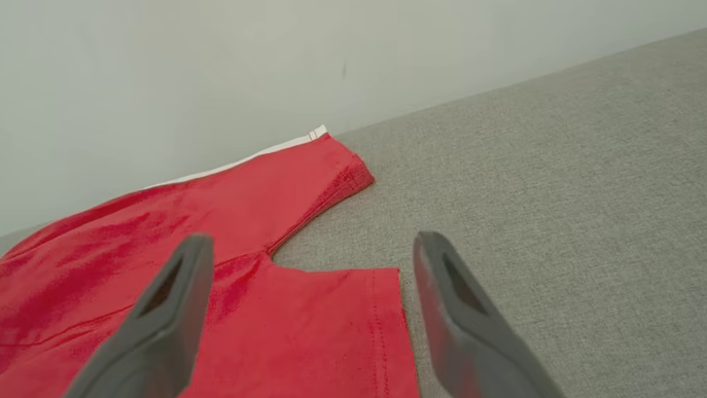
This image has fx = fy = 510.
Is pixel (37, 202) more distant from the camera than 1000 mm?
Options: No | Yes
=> No
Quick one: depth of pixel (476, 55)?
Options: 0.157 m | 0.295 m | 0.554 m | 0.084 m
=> 0.554 m
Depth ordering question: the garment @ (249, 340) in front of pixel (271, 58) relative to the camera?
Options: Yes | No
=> Yes
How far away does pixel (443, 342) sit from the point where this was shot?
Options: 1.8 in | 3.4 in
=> 3.4 in
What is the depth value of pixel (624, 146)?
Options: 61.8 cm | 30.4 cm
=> 30.4 cm
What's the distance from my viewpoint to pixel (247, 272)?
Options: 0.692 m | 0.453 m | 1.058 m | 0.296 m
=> 0.296 m
